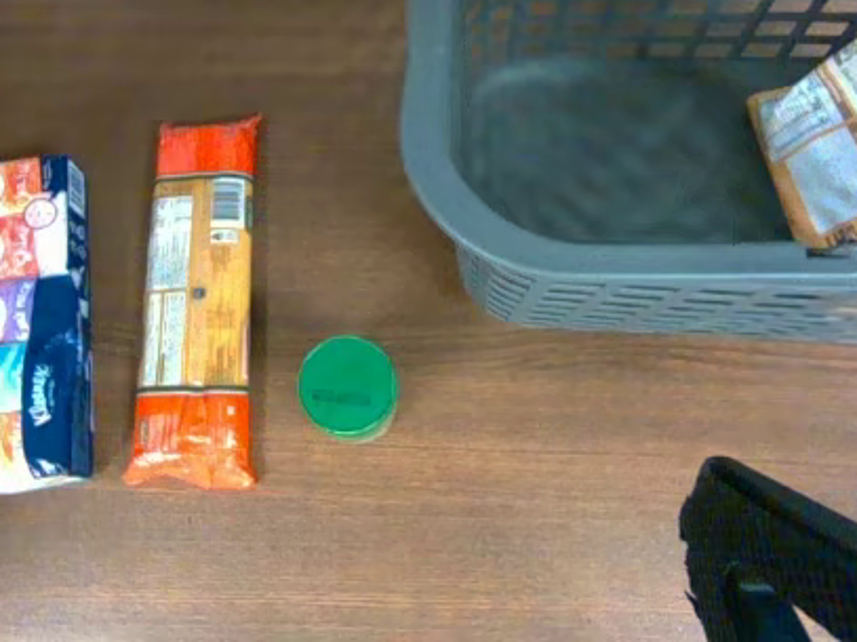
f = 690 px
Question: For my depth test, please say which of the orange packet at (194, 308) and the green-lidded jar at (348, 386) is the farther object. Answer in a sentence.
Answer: Ranking the orange packet at (194, 308) and the green-lidded jar at (348, 386) by depth, the farther comes out as the orange packet.

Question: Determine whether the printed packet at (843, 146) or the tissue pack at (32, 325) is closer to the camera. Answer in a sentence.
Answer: In the depth comparison of the printed packet at (843, 146) and the tissue pack at (32, 325), the closer one is the printed packet.

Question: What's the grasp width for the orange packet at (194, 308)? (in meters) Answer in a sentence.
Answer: A grasp on the orange packet at (194, 308) requires a jaw opening of about 0.086 meters.

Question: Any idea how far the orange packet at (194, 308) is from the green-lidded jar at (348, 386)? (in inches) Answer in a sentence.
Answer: The vector from the orange packet at (194, 308) to the green-lidded jar at (348, 386) has a length of 6.1 inches.

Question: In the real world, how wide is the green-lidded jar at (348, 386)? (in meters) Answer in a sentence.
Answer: Side to side, the width of the green-lidded jar at (348, 386) is about 0.065 meters.

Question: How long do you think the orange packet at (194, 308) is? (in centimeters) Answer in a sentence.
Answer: In the real world, the longest dimension of the orange packet at (194, 308) is about 29.6 centimeters.

